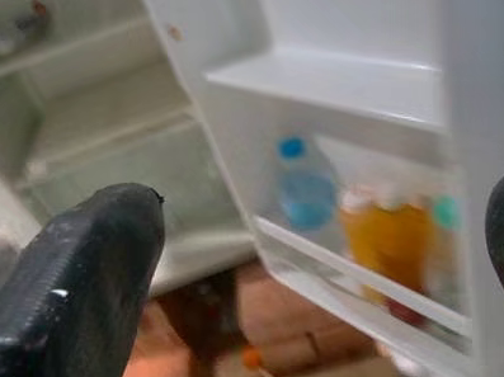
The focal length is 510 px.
[request] Do you think the bottle is too wide for the gripper fingers if they open to 0.14m? Write 1 for yes and 0 for no.
[reply] 0
[request] Using the wrist camera's axes, express the position of the bottle at pixel (307, 201) relative to the bright blue cap at pixel (291, 147) as left/right, up/down and forward/back distances.
[reply] 0.021m right, 0.065m down, 0.032m forward
